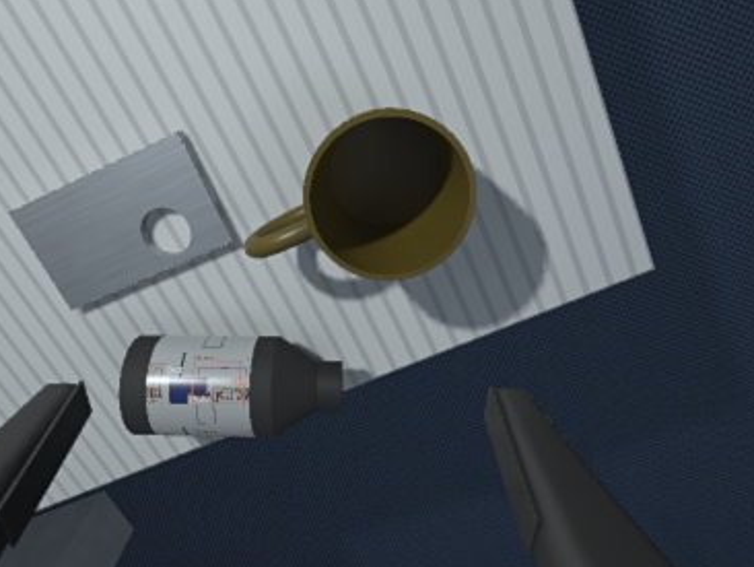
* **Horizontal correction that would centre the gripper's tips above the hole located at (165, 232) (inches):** 4.0
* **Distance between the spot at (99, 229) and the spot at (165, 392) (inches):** 4.0
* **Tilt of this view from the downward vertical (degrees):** 21
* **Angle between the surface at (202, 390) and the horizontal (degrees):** 26
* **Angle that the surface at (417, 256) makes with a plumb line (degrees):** 3
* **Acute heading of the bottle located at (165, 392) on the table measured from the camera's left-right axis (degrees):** 1
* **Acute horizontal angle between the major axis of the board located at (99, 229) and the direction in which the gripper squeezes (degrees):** 24
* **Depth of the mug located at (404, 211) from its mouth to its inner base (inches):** 2.7
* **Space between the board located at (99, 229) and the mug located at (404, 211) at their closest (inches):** 1.1
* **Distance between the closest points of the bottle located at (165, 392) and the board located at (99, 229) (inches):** 1.2
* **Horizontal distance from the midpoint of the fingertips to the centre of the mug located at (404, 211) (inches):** 1.0
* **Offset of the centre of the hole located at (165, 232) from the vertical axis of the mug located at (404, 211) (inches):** 5.0
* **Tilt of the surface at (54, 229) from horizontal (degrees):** 0
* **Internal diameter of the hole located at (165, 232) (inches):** 1.1
